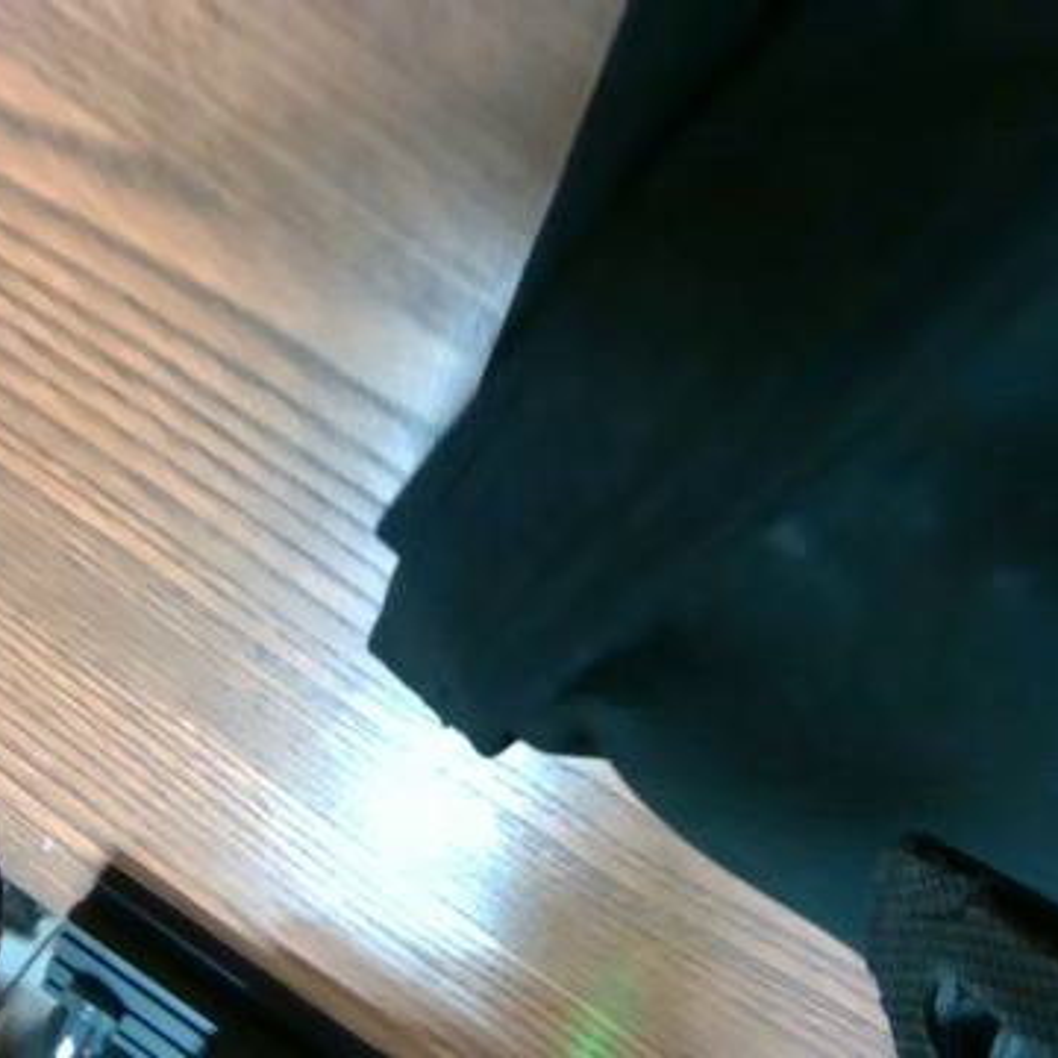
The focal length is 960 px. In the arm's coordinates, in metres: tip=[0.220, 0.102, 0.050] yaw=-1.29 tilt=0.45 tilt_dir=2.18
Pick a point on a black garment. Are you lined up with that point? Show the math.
Black garment: at (877, 527)
Where the gripper would land: (592, 567)
Offset right in the image: about 0.034 m
Offset up in the image: about 0.014 m
Image right, in the arm's axes = (cos(yaw), sin(yaw)) = (cos(-1.29), sin(-1.29)) = (0.277, -0.961)
Image up, in the arm's axes = (-sin(yaw), cos(yaw)) = (0.961, 0.277)
Move = offset right * image right + offset up * image up = 0.034 * (0.277, -0.961) + 0.014 * (0.961, 0.277) = (0.023, -0.029) m
Goal = tip + move = (0.220, 0.102) + (0.023, -0.029) = (0.243, 0.073) m
Distance to move = sqrt(0.023^2 + (-0.029)^2) = 0.037 m
Lined up (within 0.02 m)? 0.037 >= 0.02, so no
